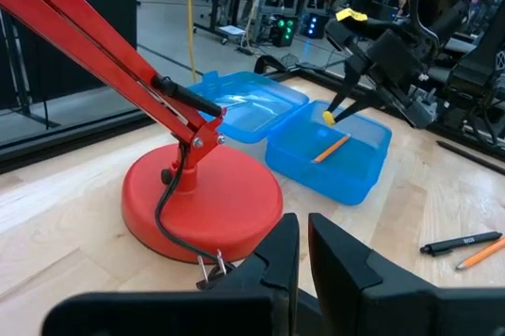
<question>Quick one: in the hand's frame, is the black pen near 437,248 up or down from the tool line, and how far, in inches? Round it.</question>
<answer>You'd move 5 in down.</answer>
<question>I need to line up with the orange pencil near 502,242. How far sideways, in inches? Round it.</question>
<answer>My estimate is 11 in right.</answer>
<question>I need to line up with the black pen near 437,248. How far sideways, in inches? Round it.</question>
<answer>My estimate is 6 in right.</answer>
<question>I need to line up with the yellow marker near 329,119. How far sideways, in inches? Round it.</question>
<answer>My estimate is 3 in right.</answer>
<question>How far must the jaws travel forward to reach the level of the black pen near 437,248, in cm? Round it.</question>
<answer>Roughly 18 cm.</answer>
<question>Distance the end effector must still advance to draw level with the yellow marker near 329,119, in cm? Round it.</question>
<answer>34 cm.</answer>
